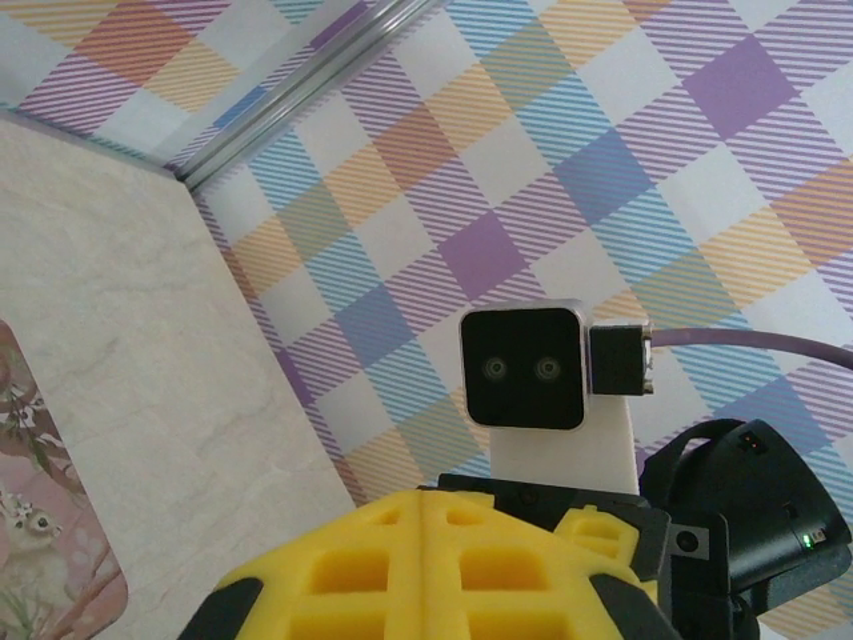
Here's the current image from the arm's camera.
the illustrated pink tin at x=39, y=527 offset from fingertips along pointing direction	11.0 cm
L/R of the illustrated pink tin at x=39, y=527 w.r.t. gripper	left
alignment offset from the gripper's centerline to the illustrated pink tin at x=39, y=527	18.0 cm left, 12.2 cm down
